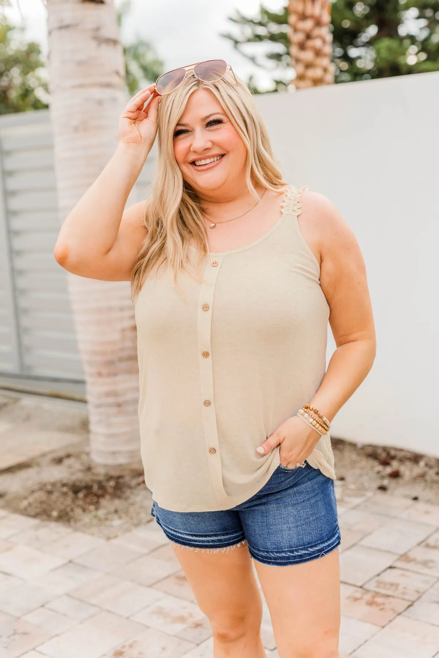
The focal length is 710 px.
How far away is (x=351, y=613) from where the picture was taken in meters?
3.01

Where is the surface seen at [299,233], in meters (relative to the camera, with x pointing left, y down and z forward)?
(-0.20, -0.24, 1.78)

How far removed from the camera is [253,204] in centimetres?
188

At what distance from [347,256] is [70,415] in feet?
16.2

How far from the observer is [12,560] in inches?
147

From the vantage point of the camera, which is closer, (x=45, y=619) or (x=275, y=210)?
(x=275, y=210)

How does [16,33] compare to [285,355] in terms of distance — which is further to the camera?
[16,33]

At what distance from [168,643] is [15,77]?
25443 mm

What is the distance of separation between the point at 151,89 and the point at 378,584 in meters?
2.42

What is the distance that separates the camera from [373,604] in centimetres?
307

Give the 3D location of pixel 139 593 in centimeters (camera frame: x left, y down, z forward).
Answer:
(37, 123, 330)

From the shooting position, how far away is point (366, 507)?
4094mm

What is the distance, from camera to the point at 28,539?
3.96 meters

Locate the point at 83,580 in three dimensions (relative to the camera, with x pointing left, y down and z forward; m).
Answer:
(0.66, 1.23, 3.46)

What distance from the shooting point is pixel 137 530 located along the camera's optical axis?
157 inches

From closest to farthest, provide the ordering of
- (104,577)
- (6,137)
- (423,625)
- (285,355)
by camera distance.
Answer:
(285,355) < (423,625) < (104,577) < (6,137)

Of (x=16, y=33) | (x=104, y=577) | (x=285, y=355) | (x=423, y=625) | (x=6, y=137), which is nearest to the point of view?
(x=285, y=355)

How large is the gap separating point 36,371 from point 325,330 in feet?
18.8

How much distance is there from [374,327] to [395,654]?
1.53 metres

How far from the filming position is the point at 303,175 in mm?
4840

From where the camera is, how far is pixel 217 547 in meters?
1.89

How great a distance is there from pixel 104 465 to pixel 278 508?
3257mm

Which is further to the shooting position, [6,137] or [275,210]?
[6,137]
